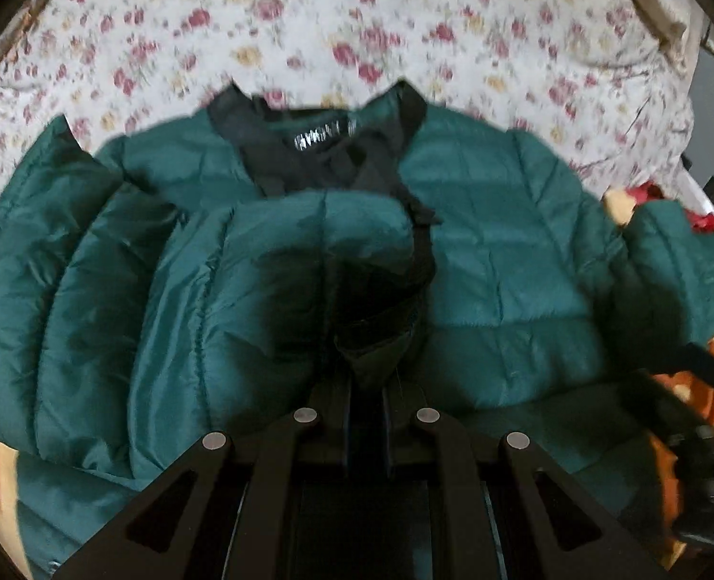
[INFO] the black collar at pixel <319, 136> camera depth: 0.190 metres
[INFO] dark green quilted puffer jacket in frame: yes
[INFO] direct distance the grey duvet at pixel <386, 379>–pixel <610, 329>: not in frame
